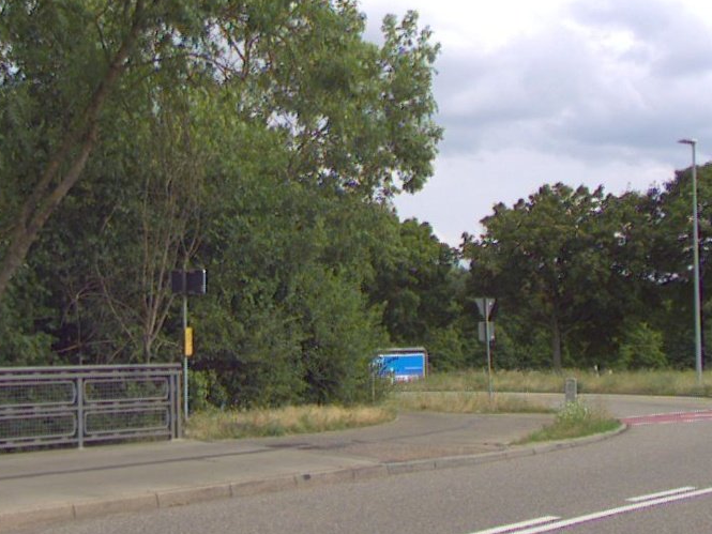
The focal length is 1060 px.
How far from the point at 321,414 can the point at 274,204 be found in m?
4.20

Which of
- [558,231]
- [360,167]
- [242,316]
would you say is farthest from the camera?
[558,231]

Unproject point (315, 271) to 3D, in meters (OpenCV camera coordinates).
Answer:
(-0.85, 0.09, 21.72)

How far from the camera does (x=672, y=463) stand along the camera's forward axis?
13.9m

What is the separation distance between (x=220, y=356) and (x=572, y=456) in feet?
20.2

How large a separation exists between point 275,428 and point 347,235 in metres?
6.74

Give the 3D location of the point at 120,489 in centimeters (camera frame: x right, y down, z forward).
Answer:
(-222, 203, 983)

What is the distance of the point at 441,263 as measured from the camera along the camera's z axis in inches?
2848

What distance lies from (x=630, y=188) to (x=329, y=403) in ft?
182

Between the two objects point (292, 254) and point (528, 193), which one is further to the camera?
point (528, 193)

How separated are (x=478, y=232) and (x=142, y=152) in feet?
185

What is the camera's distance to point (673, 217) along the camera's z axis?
67.9 meters

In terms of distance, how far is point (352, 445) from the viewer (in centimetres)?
1450

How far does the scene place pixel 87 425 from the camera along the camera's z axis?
44.3 feet

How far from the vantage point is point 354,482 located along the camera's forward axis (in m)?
11.7

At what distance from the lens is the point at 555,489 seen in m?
11.2

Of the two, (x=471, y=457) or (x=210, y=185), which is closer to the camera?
(x=471, y=457)

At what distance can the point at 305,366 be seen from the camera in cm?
2003

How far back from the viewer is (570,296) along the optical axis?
71177mm

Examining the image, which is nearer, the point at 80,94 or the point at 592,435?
the point at 80,94

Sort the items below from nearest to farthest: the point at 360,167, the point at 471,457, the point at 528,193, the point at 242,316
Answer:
the point at 471,457
the point at 242,316
the point at 360,167
the point at 528,193

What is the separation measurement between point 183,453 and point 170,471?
1.71m

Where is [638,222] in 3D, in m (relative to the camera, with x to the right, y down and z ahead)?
(16.72, -2.53, 69.62)
